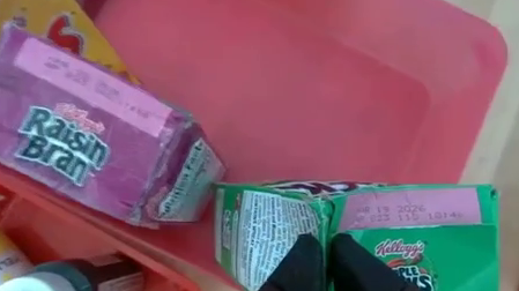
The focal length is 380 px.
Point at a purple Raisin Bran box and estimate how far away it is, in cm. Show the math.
Location: (58, 119)
Edge pixels: (66, 194), (122, 81)
Apparent size = √((122 − 66)² + (194 − 81)²) = 126 px
Actual size ≈ 4.2 cm
Distance = focal length × actual size ÷ apparent size = 380 × 4.2 ÷ 126 = 12.7 cm
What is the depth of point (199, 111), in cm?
25.0
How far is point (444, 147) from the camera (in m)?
0.23
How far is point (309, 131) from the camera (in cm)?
25.5
